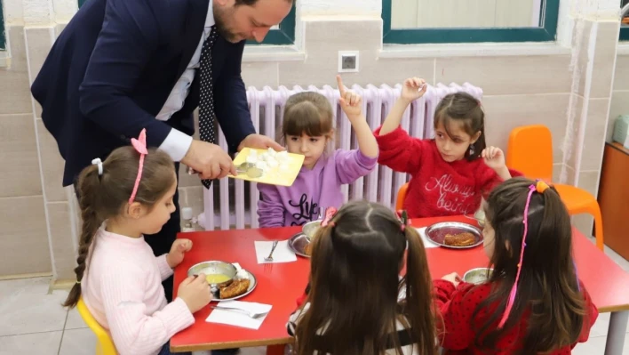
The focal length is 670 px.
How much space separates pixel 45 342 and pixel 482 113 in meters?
2.02

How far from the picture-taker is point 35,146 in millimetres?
3111

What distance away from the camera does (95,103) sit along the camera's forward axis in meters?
1.94

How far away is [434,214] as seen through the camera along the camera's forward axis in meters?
2.65

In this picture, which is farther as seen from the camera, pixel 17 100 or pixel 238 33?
pixel 17 100

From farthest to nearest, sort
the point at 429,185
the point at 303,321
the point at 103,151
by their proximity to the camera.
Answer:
the point at 429,185
the point at 103,151
the point at 303,321

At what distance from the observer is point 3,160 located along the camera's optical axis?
3.11 metres

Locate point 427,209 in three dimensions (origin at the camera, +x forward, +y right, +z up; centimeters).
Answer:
(266, 45, -13)

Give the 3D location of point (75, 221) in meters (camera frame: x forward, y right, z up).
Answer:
(3.16, -1.12, -0.20)

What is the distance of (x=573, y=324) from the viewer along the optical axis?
1.63m

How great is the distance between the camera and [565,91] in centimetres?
352

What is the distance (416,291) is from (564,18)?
95.5 inches

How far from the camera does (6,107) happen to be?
9.90 feet

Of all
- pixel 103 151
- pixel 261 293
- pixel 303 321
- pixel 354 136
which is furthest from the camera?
pixel 354 136

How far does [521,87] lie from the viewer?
11.3 ft

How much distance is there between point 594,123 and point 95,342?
266 centimetres

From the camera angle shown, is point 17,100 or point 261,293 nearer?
point 261,293

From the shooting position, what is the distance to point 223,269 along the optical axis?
1938 mm

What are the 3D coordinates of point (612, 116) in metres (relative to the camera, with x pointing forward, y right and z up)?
(3.69, 1.63, 0.34)

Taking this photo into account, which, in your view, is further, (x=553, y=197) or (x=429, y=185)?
(x=429, y=185)

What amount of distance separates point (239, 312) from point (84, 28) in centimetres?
102

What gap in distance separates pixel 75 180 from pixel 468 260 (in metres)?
1.26

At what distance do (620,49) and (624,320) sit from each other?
213 cm
